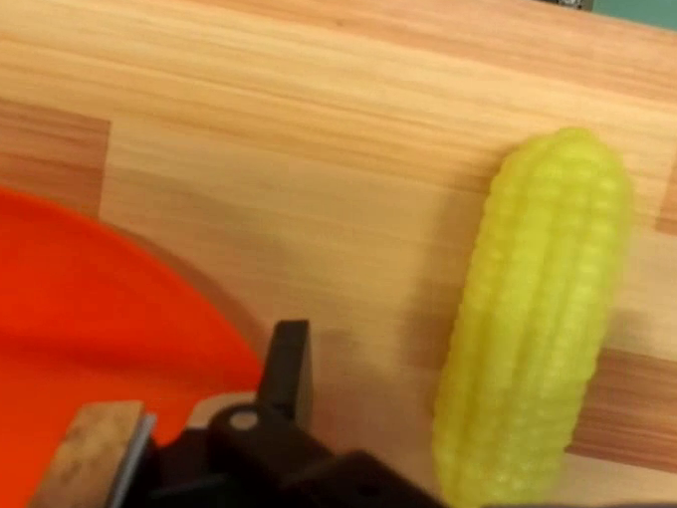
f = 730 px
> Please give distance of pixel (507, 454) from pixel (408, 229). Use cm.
6.2
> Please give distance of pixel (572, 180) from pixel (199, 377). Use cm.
10.5
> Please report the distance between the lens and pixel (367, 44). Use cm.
18.3
